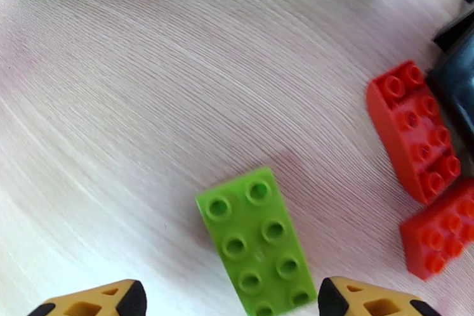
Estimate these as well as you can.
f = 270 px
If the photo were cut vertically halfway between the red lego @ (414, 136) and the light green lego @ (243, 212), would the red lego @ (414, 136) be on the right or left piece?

Right

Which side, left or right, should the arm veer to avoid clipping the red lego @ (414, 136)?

Left

